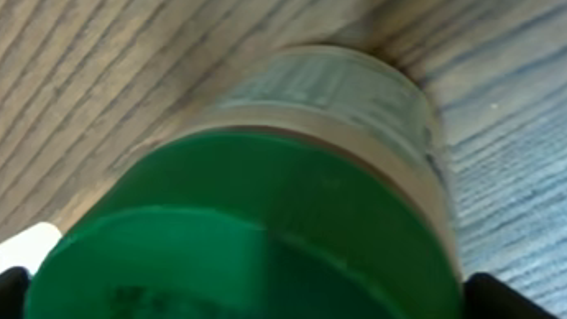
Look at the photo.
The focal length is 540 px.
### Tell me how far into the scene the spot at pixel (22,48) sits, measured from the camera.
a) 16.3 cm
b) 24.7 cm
a) 16.3 cm

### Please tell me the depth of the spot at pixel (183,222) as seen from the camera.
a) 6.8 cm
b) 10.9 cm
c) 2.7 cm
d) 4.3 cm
a) 6.8 cm

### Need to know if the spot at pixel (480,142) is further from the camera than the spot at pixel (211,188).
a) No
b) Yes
b) Yes

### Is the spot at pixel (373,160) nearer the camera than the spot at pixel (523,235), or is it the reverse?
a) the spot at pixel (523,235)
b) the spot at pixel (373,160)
b) the spot at pixel (373,160)

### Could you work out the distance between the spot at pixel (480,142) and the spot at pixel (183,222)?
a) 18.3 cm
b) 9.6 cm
b) 9.6 cm

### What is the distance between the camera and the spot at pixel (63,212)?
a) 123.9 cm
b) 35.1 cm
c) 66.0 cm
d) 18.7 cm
d) 18.7 cm

